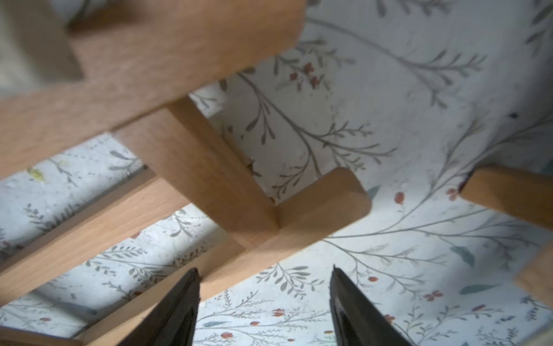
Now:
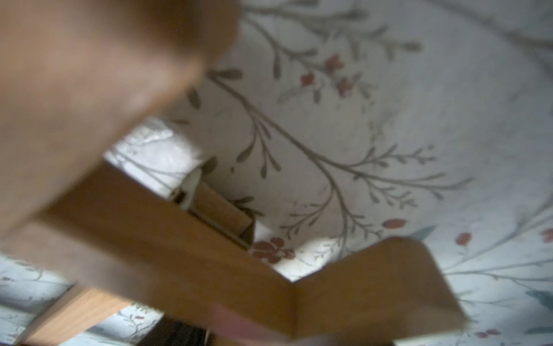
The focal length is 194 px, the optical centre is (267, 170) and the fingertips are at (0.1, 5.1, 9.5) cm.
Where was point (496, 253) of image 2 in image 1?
[422, 210]
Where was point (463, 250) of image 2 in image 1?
[401, 208]
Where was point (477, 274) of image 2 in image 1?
[414, 231]
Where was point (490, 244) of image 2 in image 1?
[417, 203]
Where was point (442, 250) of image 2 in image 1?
[387, 209]
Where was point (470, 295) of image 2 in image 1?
[413, 253]
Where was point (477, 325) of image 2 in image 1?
[424, 286]
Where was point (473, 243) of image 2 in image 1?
[406, 202]
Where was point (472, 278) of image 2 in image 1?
[411, 236]
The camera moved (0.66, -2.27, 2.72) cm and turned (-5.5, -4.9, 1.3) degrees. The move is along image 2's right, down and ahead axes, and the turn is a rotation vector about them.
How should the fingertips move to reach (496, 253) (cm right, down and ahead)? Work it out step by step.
Match in image 1: (422, 210)
Lens distortion: small
Corrected for the turn = (422, 210) rotated by (5.5, 4.9, -1.3) degrees = (449, 189)
Disparity in y = 189 − 253 = -64 px
Pixels from centre = 189 − 170 = 19 px
Depth = (focal length × move down − pixels from centre × move ahead) / disparity = (194 × (-2.27) − 19 × 2.72) / (-64) = (-440.38 − 51.68) / (-64) = -492.06 / (-64) = 7.7 cm
Right of the camera ≈ 9.1 cm
Down from the camera ≈ 3.1 cm
Offset = (right, down, depth) − fingertips = (9.1, 3.1, 7.7) − (0.1, 5.1, 9.5) = (9.0, -2.0, -1.8) cm
Between the fingers? no
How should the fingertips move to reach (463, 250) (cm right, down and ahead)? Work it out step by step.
Match in image 1: (401, 208)
Lens distortion: small
Corrected for the turn = (401, 208) rotated by (5.5, 4.9, -1.3) degrees = (426, 187)
Disparity in y = 187 − 250 = -63 px
Pixels from centre = 187 − 170 = 17 px
Depth = (focal length × move down − pixels from centre × move ahead) / disparity = (194 × (-2.27) − 17 × 2.72) / (-63) = (-440.38 − 46.24) / (-63) = -486.62 / (-63) = 7.7 cm
Right of the camera ≈ 7.8 cm
Down from the camera ≈ 3.0 cm
Offset = (right, down, depth) − fingertips = (7.8, 3.0, 7.7) − (0.1, 5.1, 9.5) = (7.7, -2.1, -1.8) cm
Between the fingers? no
